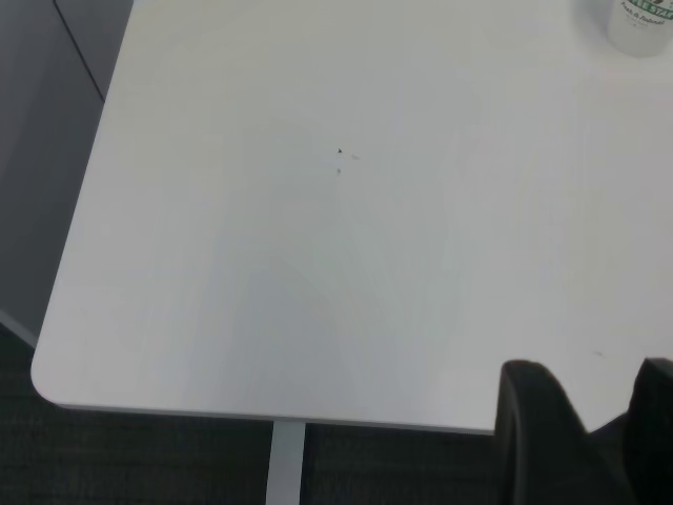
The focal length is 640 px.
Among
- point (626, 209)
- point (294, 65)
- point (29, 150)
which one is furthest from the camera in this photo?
point (29, 150)

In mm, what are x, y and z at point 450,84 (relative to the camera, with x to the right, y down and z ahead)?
(98, -162, 595)

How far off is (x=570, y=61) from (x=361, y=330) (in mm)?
330

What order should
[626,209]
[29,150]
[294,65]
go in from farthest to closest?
[29,150], [294,65], [626,209]

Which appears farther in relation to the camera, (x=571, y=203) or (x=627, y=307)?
(x=571, y=203)

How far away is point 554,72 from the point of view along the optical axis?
600 mm

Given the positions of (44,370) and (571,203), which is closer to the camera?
(44,370)

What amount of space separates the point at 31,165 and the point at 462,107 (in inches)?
25.47

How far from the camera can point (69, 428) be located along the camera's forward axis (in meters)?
1.327

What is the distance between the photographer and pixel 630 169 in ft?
1.814

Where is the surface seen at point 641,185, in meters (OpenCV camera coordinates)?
(0.250, -0.063, 0.546)

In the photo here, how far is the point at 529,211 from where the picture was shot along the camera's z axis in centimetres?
53.6

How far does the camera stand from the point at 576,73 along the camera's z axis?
0.599m

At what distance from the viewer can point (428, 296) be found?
0.505 meters

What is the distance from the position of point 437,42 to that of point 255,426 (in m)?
0.929

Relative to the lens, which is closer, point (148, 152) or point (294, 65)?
point (148, 152)

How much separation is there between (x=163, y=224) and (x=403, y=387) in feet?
0.779

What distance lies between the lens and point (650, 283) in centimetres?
50.8

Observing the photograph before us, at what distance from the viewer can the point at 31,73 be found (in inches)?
35.46

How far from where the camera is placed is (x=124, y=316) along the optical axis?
0.502m

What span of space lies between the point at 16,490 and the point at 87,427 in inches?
6.79

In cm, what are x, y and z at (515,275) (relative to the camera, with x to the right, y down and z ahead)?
(13.6, 1.2, 51.2)

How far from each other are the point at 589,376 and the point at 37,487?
1177 millimetres
